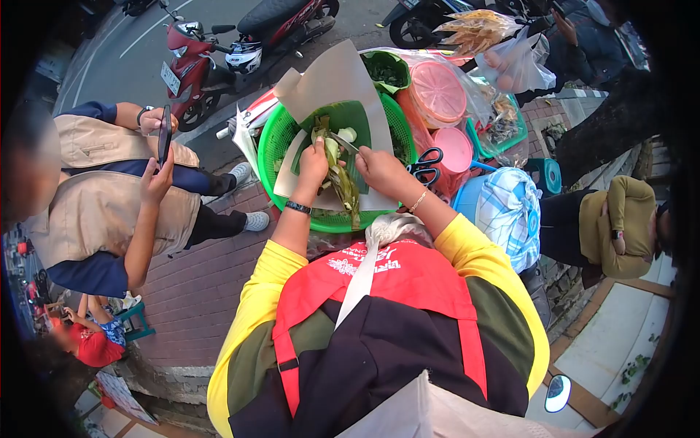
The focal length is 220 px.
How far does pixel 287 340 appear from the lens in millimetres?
202

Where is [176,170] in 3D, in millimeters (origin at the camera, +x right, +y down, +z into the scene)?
(-527, -146, 540)

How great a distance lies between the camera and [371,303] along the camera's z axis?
196 millimetres

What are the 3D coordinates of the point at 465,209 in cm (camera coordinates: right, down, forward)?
(30.4, -2.0, 51.0)

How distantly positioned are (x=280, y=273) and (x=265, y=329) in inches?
6.21

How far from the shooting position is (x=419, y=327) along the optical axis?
0.567 feet

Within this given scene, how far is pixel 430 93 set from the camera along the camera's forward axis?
0.460 meters

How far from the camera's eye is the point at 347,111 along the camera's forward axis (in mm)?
457

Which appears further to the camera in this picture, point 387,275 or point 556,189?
point 556,189

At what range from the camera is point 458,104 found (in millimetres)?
472

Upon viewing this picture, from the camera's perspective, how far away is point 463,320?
0.178 meters

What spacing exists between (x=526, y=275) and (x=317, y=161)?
0.771m

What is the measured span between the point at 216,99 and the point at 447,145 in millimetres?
1774

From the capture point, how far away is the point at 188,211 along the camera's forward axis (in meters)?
0.569

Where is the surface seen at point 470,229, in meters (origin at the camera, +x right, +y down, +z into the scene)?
(0.227, 0.022, 0.364)

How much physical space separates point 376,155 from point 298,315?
0.309 metres

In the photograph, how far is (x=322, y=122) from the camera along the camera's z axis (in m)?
0.471

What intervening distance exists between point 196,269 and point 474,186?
1.786 m

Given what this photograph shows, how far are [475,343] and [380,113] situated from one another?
0.439m
